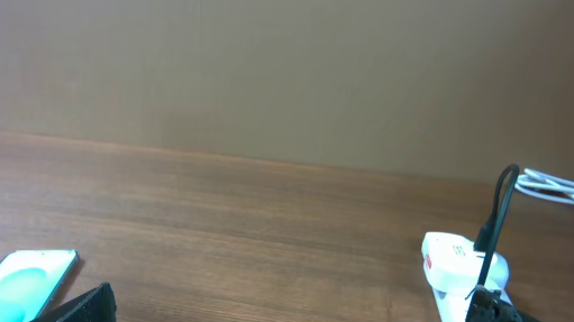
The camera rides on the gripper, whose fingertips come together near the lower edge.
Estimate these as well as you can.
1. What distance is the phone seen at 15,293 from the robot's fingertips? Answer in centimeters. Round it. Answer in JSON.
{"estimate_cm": 34}
